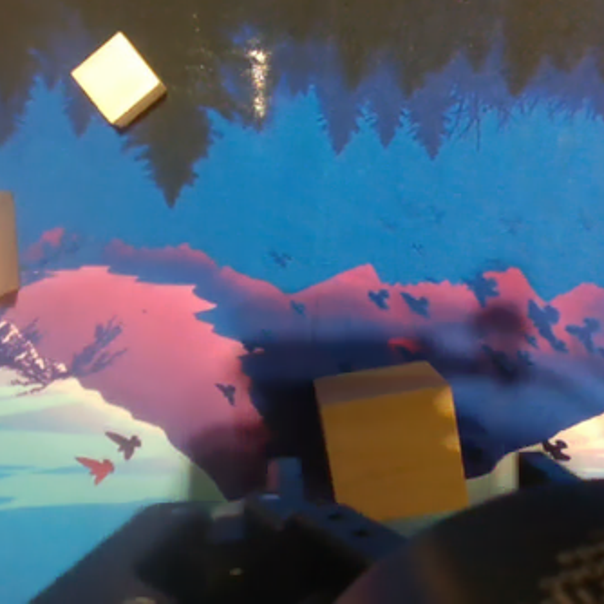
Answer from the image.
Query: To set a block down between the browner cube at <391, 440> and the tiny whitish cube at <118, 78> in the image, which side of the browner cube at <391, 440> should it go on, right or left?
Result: Left.
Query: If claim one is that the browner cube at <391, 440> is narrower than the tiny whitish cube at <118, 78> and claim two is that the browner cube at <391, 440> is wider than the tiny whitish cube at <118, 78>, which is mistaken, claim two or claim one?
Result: Claim one.
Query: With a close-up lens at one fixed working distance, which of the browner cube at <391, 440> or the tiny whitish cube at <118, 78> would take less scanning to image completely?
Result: The tiny whitish cube.
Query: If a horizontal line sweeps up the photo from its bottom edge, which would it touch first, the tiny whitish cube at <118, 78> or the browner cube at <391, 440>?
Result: The browner cube.
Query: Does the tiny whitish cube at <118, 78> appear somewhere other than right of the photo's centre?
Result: Yes.
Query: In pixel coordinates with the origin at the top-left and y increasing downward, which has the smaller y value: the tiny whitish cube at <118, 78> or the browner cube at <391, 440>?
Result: The tiny whitish cube.
